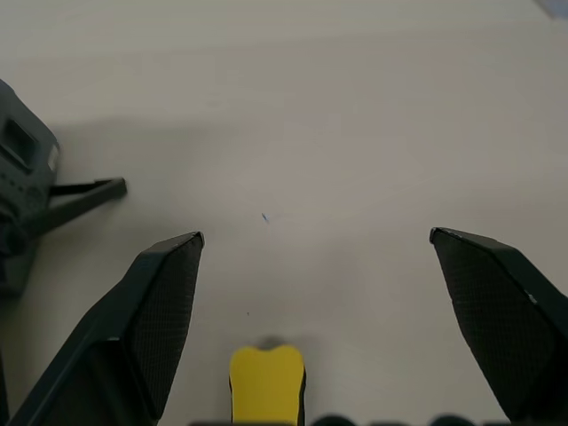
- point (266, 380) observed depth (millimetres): 160
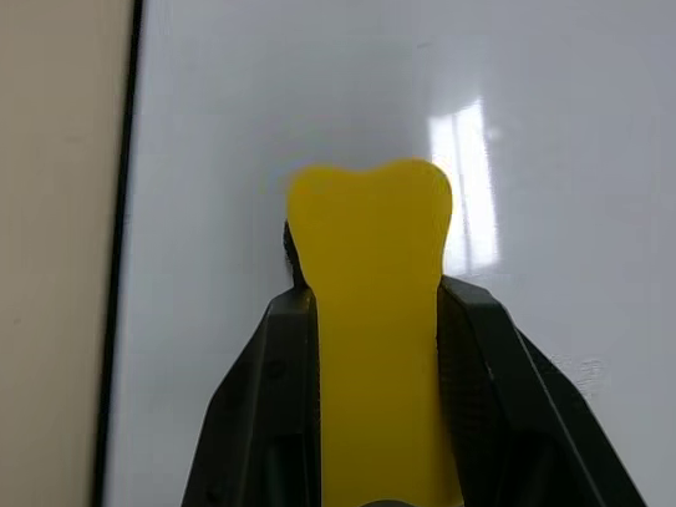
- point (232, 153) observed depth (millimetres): 124
